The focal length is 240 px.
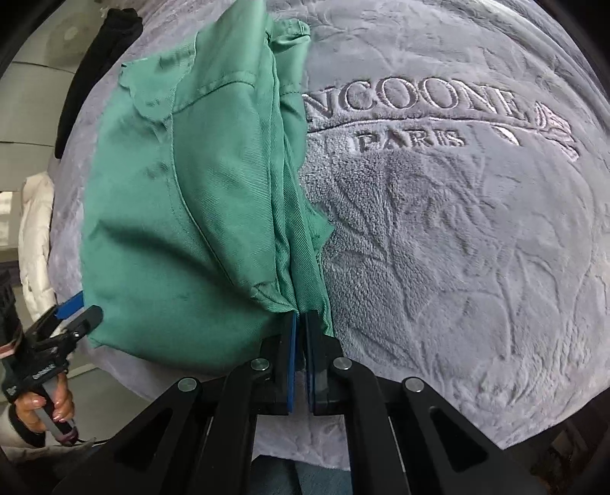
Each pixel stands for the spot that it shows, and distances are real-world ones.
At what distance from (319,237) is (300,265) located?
0.053 ft

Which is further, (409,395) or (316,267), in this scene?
(316,267)

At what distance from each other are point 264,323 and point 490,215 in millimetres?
120

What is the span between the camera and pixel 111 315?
12.4 cm

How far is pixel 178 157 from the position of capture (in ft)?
0.33

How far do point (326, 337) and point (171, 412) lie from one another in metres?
0.07

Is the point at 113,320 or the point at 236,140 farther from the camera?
the point at 113,320

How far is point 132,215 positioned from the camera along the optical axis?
11.2 centimetres

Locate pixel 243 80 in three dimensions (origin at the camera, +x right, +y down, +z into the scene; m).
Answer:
(-0.028, -0.086, 0.085)

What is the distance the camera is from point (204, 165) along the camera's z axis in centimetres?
9.1

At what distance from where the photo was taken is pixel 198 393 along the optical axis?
6.2 cm

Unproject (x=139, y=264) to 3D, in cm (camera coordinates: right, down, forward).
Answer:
(-9.9, 0.2, 11.9)

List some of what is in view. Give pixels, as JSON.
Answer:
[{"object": "dark garment", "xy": [99, 72]}, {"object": "white coat", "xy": [36, 228]}]

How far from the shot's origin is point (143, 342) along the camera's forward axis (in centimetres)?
12.1

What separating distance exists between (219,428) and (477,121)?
0.559 ft

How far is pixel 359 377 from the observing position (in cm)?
6.9

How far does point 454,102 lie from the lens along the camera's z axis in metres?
0.09
